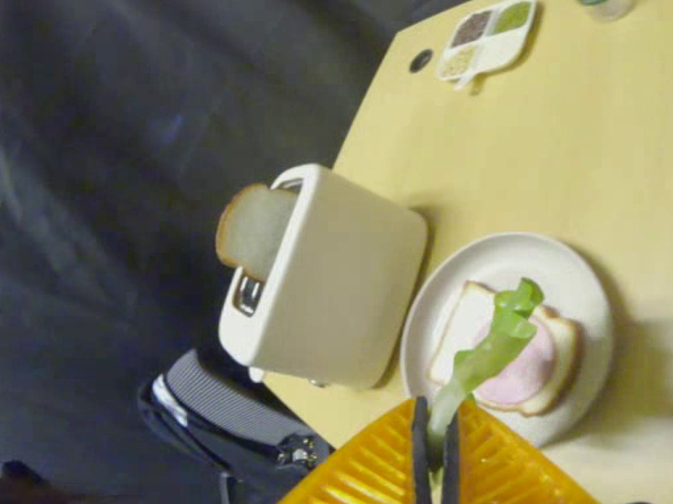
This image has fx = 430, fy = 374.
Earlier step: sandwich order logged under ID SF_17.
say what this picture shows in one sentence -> An orange-fingered gripper is adding a green leaf to an open sandwich on a plate beside a toaster.
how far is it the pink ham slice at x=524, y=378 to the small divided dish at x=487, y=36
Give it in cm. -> 51.7 cm
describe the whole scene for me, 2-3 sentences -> A gripper with orange ribbed fingers is holding a green leafy piece over a plate with bread and a round pink slice on it. Next to the plate is a cream toaster with bread sticking out, and a small divided dish sits farther up the light wood-colored table. Dark fabric fills the background on the left.
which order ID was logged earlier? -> The order ID logged earlier was SF_17.
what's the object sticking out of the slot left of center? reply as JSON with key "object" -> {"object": "slice of bread"}
